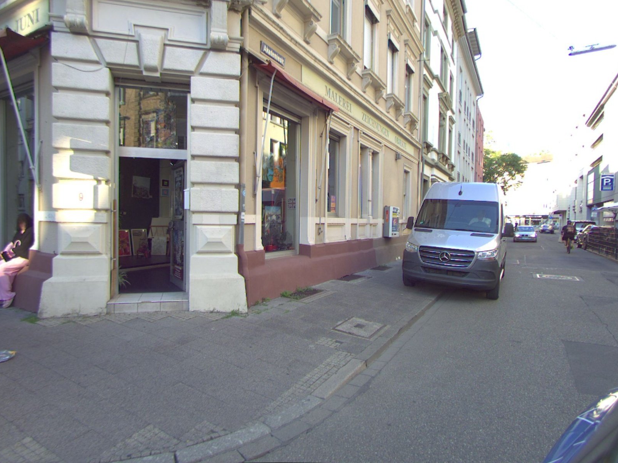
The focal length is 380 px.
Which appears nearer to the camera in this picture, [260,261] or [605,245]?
[260,261]

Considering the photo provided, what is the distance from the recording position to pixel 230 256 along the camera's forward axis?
5.93m

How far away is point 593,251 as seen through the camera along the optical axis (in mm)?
21499

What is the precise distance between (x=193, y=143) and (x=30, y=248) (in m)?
3.06

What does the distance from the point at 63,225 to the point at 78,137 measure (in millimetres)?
1218

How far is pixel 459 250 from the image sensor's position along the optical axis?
8027 millimetres

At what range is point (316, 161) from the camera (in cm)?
861

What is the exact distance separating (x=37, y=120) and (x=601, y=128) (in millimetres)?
59595

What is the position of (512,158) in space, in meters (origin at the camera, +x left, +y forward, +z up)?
(-30.10, 59.02, 10.47)

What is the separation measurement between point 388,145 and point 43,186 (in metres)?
10.6

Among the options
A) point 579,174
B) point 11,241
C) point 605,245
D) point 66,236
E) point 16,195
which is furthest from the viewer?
point 579,174

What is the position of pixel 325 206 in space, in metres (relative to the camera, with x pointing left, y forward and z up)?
(-0.44, 10.74, 0.66)

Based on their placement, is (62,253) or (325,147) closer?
(62,253)

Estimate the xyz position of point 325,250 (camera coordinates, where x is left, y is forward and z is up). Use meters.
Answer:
(-0.38, 9.06, -0.42)

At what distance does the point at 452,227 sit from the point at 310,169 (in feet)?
11.0

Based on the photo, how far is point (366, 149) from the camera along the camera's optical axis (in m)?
11.9

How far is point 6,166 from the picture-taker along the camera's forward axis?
6.93m

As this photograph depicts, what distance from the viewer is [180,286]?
6.34 meters

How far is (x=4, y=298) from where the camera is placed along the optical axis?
5.60 meters

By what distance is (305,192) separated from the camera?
8.49 m

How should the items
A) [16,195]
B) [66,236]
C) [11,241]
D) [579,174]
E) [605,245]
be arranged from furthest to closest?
1. [579,174]
2. [605,245]
3. [16,195]
4. [11,241]
5. [66,236]

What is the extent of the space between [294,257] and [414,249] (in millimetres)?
2841

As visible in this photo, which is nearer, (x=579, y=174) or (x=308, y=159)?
(x=308, y=159)
